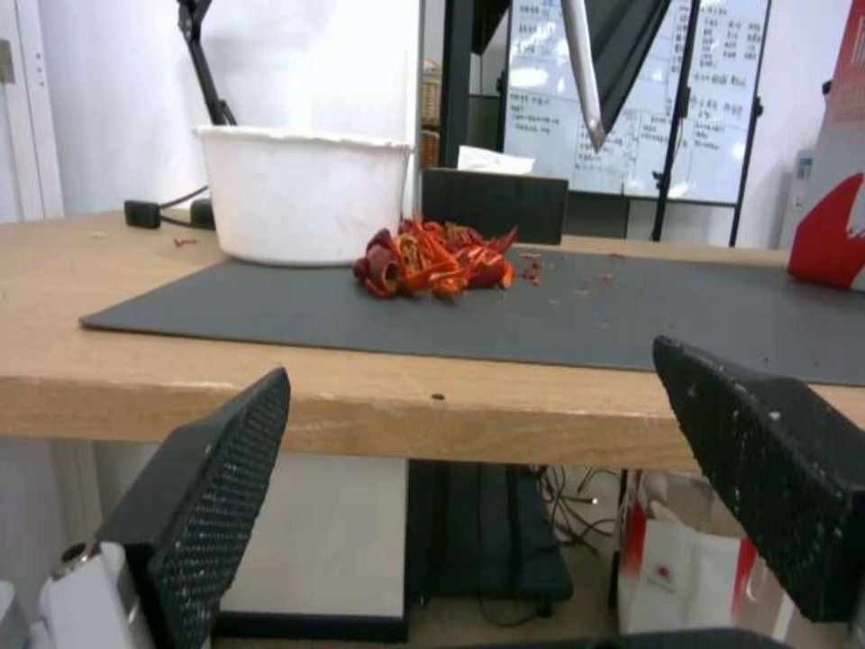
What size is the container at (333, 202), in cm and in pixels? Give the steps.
Actual size ≈ 17.7 cm
Endpoints: (211, 190), (400, 209)
Size in the image = √((400 − 211)² + (209 − 190)²) = 190 px
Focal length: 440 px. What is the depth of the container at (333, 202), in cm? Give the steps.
Depth = focal length × actual size ÷ size in the image = 440 × 17.7 ÷ 190 = 41.0 cm
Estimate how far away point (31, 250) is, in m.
0.414
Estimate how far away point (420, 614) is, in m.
1.100
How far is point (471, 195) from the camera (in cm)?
67.4
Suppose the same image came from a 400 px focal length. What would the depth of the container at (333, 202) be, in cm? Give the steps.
Depth = focal length × actual size ÷ size in the image = 400 × 17.7 ÷ 190 = 37.3 cm
